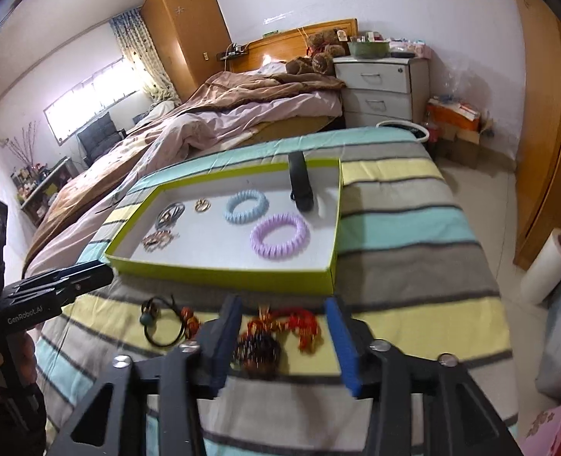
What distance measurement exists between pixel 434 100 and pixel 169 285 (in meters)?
1.435

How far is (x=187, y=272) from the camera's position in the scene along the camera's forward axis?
0.192 metres

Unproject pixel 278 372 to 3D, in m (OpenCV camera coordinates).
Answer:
(-0.002, 0.096, 0.136)

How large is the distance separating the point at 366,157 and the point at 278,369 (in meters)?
0.273

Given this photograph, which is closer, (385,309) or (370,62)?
(385,309)

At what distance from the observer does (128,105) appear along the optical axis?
2113 mm

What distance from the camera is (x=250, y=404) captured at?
0.402ft

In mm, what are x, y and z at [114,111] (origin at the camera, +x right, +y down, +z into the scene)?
(-1944, -1406, 2020)

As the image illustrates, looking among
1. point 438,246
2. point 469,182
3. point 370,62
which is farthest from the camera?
point 469,182

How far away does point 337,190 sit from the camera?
258 mm

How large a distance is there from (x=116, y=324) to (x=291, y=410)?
0.206 metres

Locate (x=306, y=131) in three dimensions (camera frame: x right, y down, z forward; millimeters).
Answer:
(121, -465, 1070)

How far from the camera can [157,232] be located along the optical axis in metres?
0.286

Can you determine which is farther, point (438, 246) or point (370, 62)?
point (370, 62)

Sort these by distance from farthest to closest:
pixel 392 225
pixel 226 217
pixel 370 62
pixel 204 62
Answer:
pixel 204 62 → pixel 370 62 → pixel 226 217 → pixel 392 225

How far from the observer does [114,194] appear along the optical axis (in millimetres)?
604

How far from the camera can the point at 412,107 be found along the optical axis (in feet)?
2.866

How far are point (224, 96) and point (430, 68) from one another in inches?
45.12

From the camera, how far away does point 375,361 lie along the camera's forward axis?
0.220ft

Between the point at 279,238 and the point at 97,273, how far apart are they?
0.174 meters

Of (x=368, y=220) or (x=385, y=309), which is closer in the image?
(x=385, y=309)

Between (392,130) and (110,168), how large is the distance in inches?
50.58

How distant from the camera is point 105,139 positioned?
1.957 metres
